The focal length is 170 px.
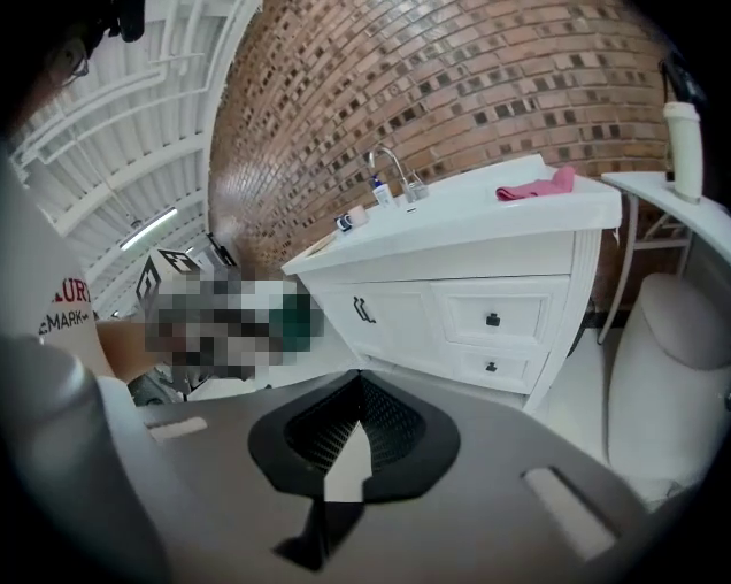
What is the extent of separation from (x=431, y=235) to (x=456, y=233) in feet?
0.159

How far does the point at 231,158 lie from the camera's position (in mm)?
1354

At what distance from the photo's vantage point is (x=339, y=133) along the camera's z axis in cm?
77.3

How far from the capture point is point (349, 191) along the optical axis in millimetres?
1002

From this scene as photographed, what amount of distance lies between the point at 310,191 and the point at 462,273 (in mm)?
1243

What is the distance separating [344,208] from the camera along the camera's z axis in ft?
3.637

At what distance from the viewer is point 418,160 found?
700 millimetres

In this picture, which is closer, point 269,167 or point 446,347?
point 446,347

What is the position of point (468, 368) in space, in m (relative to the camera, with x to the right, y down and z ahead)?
(0.357, 0.269, 0.528)

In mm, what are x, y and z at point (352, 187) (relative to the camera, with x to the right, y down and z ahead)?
(-82, -648, 978)

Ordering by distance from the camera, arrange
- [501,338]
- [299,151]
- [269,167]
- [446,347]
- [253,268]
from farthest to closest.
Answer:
1. [253,268]
2. [269,167]
3. [299,151]
4. [446,347]
5. [501,338]

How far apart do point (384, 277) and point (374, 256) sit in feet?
0.275

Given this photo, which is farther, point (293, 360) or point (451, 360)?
point (293, 360)

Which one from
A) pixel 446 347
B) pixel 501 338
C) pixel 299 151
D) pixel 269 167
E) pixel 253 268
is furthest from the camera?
pixel 253 268

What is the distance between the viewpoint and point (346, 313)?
0.794 meters

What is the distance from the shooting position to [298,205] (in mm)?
1313

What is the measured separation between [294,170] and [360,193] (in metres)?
0.604

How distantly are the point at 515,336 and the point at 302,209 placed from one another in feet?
5.067

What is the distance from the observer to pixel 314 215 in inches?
50.93

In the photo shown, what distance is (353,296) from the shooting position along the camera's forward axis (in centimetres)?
66.3

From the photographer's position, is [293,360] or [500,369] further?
[293,360]

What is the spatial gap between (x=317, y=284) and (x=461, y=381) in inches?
29.24

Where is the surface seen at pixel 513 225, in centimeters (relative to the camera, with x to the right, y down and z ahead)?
(23.2, -10.2, 21.3)
